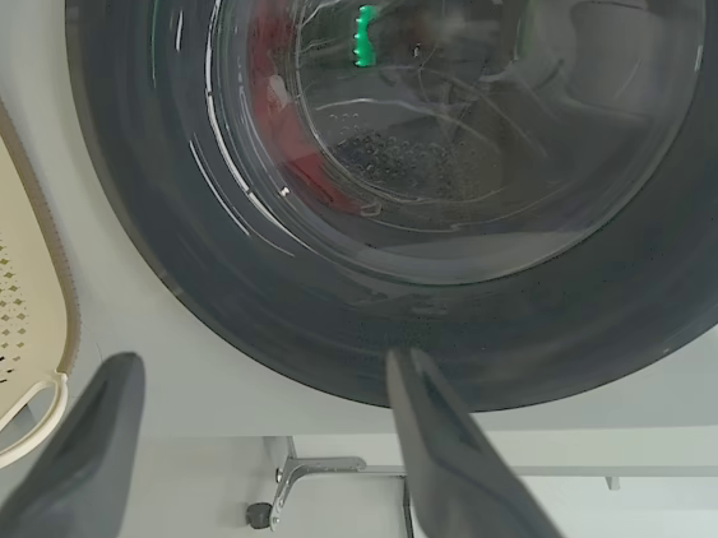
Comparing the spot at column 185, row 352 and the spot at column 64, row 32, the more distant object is the spot at column 185, row 352.
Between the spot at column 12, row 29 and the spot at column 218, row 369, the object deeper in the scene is the spot at column 218, row 369.
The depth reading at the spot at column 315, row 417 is 532 mm.
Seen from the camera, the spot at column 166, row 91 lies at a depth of 417 mm.
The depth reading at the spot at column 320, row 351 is 475 mm.
